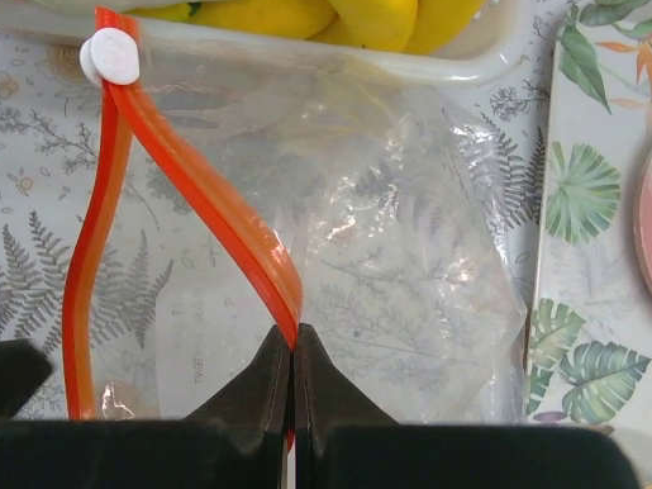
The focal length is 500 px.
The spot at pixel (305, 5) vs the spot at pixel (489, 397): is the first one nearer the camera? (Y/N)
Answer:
Y
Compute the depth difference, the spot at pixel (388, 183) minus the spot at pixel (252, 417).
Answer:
27.1cm
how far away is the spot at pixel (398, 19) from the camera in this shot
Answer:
22.6cm
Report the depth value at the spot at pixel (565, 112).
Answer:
36.6cm
